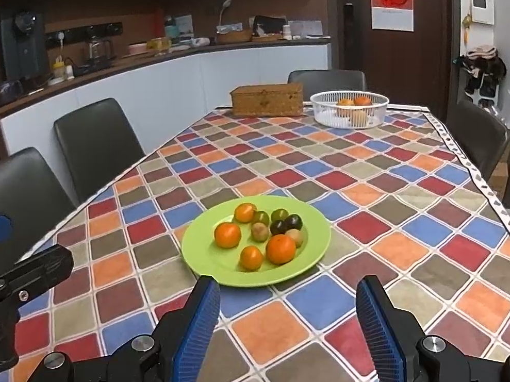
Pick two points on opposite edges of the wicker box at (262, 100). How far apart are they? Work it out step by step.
True size ≈ 25.2 cm
Edges: (232, 102), (302, 99)
Size in the image = sqrt((302 - 232)^2 + (102 - 99)^2) = 70 px
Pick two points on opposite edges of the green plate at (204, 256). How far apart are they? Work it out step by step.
True size ≈ 21.7 cm
Edges: (181, 249), (330, 233)
Size in the image = sqrt((330 - 181)^2 + (249 - 233)^2) = 150 px
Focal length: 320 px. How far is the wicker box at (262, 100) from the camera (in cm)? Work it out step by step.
Distance from the camera = focal length * true size / size in the image = 320 * 25.2 / 70 = 115.2 cm
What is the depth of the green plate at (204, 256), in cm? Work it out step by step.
Distance from the camera = focal length * true size / size in the image = 320 * 21.7 / 150 = 46.3 cm
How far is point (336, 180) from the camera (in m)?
0.649
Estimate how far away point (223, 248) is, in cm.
45.9
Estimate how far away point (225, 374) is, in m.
0.283
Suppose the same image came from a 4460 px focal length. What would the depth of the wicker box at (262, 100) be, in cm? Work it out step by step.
Distance from the camera = focal length * true size / size in the image = 4460 * 25.2 / 70 = 1605.6 cm
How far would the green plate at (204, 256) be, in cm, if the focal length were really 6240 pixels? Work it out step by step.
Distance from the camera = focal length * true size / size in the image = 6240 * 21.7 / 150 = 902.7 cm
